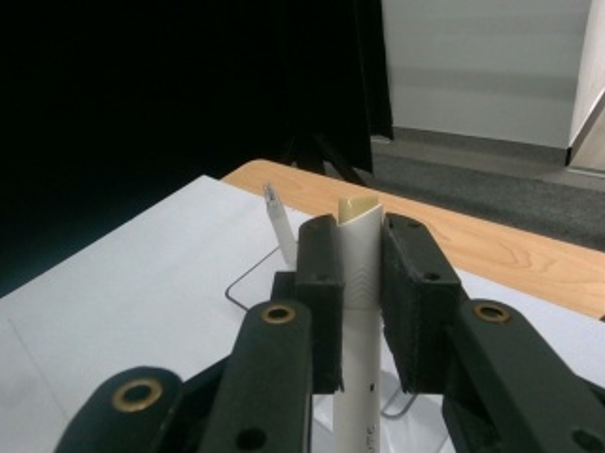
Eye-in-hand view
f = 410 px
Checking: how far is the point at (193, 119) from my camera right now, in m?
1.140 m.

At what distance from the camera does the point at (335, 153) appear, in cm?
148.5 cm.

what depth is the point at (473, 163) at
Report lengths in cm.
164.6 cm.

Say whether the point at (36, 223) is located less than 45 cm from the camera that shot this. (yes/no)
No.

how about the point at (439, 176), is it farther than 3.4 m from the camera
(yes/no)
No.

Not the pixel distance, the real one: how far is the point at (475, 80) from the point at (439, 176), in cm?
38.7 cm.

